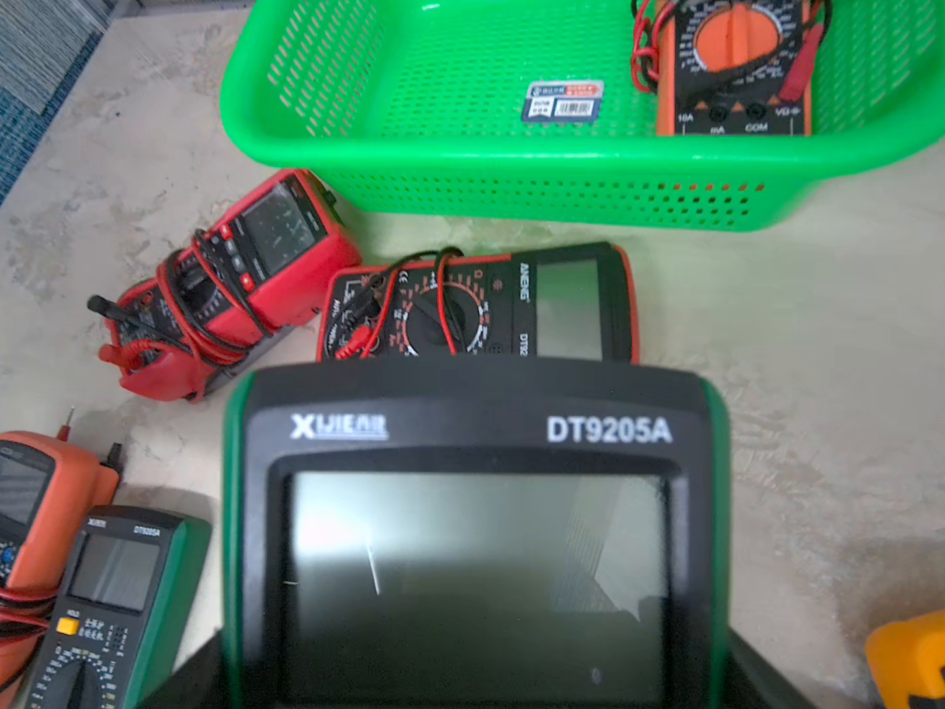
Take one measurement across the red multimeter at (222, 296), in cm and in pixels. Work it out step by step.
Physical size ≈ 16.5 cm
Opposite edges: (118, 366), (339, 219)
Apparent size = √((339 - 118)² + (366 - 219)²) = 265 px
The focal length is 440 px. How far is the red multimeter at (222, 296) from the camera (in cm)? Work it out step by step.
Distance from the camera = focal length × physical size / apparent size = 440 × 16.5 / 265 = 27.4 cm
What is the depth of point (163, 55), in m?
0.491
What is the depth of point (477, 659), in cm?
6.7
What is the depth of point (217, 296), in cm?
28.9
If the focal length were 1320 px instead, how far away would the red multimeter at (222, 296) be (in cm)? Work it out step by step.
Distance from the camera = focal length × physical size / apparent size = 1320 × 16.5 / 265 = 82.2 cm
